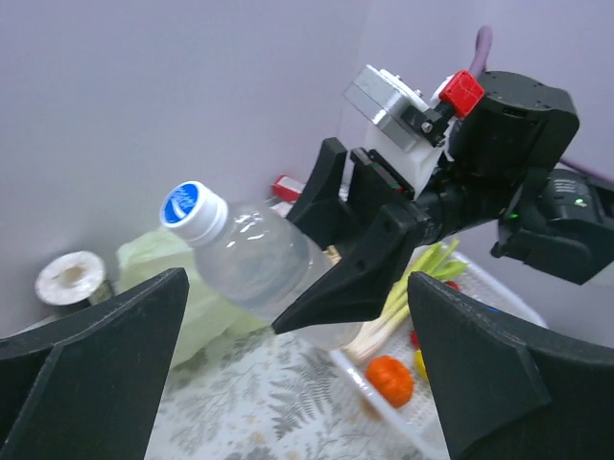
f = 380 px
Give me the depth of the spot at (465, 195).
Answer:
277 mm
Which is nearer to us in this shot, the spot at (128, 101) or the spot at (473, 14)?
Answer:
the spot at (128, 101)
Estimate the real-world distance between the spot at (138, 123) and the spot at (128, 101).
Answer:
41 mm
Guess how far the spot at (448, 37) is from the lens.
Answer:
700 mm
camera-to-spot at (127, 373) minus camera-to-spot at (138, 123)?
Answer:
-478 mm
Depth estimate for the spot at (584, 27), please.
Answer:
559 mm
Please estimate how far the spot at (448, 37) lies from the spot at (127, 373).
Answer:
795 mm
